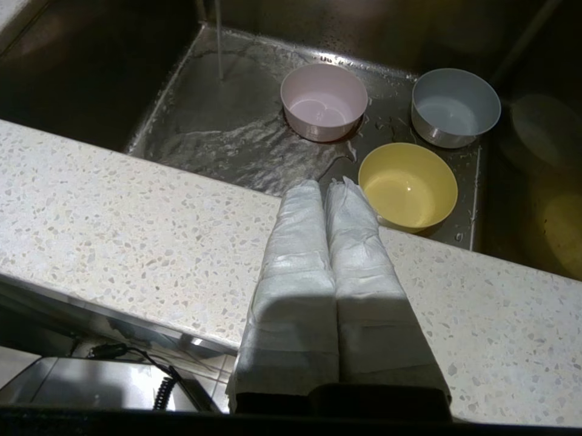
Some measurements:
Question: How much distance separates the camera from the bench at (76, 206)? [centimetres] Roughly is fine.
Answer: 23 cm.

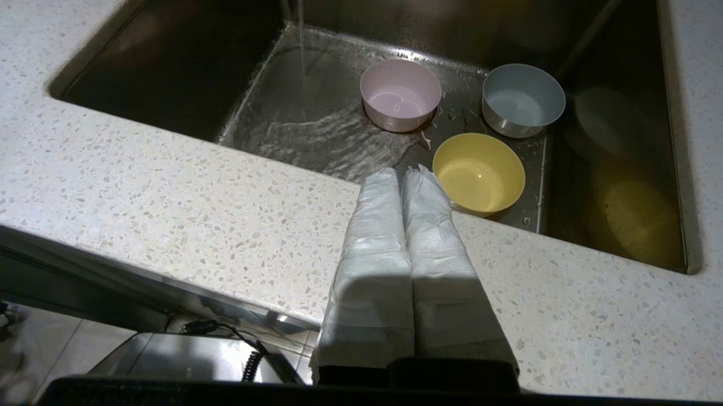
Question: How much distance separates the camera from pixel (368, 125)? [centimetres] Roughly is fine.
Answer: 50 cm.

